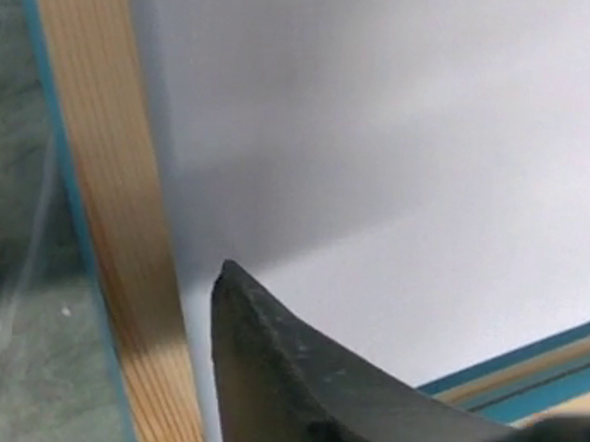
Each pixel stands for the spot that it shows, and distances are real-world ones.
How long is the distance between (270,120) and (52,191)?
4.8cm

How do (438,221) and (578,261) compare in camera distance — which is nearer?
(438,221)

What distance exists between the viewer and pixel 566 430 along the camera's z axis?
3.8cm

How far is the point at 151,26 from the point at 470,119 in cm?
8.2

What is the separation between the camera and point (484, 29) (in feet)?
0.57

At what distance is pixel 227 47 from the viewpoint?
0.481ft

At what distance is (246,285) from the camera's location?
4.91 inches

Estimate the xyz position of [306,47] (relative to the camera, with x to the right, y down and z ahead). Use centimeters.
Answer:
(0.2, -3.6, 15.5)

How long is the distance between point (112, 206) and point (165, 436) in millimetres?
62

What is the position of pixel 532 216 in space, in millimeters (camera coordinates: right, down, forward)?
(59, -1, 208)

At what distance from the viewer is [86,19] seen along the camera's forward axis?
127mm

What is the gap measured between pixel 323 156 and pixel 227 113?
27 millimetres

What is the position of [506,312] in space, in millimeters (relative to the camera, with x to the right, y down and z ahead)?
(56, 25, 221)

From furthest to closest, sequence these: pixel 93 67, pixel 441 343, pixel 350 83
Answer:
pixel 441 343 > pixel 350 83 > pixel 93 67

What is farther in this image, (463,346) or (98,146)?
(463,346)

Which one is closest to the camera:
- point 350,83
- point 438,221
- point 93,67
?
point 93,67

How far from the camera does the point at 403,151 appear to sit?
0.587 ft

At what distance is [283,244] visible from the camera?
0.18 meters

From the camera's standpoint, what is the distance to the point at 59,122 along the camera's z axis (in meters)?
0.13

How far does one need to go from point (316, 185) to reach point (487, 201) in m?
0.05

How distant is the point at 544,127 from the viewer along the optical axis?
0.20 m

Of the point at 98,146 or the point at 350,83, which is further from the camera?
the point at 350,83

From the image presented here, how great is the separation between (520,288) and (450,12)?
0.09 metres
